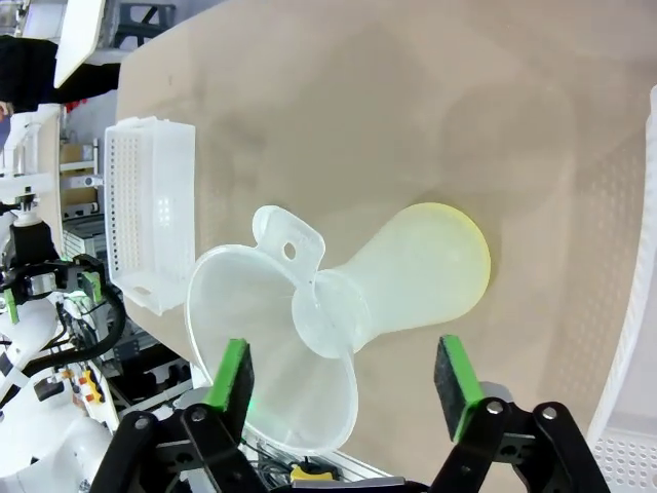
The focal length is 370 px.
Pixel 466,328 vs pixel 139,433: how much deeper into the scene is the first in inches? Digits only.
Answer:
9.1
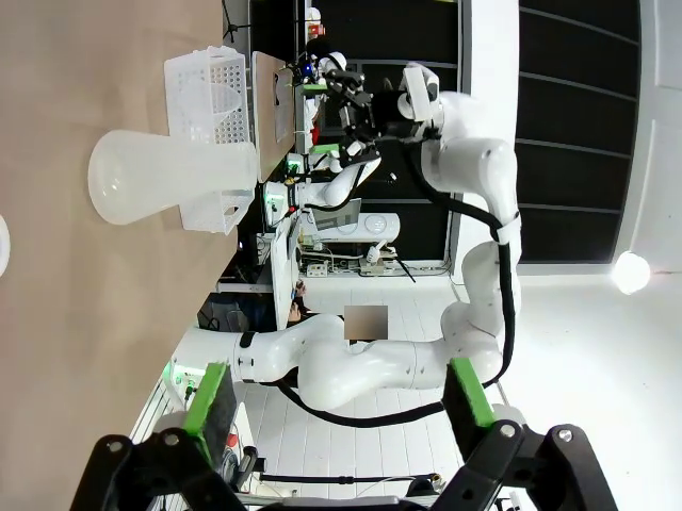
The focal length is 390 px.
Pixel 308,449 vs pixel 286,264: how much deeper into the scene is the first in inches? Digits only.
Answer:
23.5
